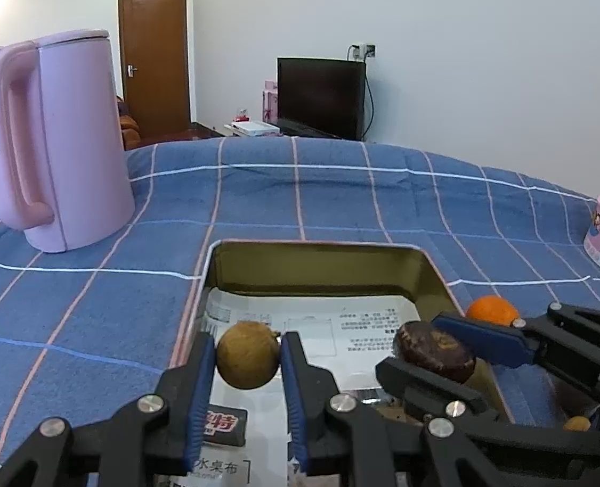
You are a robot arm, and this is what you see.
Operator: Relative to the surface at column 346, row 436, how far back does the surface at column 213, row 77 sit? Tell me briefly.
Robot: That's about 313.2 centimetres.
Operator: Distance from the surface at column 297, row 42 to the surface at column 346, row 436? Tell me briefly.
Robot: Estimated: 233.0 centimetres.
Operator: Out of the surface at column 472, row 150 and the surface at column 297, row 42, which one is the farther away? Tell me briefly.
Robot: The surface at column 297, row 42, I'd say.
Operator: In three-dimensional space, how far apart are the surface at column 213, row 77 and the surface at column 169, row 73? Tell me briefly.
Robot: Roughly 80.9 centimetres.
Operator: How far does the surface at column 246, row 410 lie from the point of view of this shot? Tell me briefly.
Robot: The camera is 15.1 centimetres from the surface at column 246, row 410.
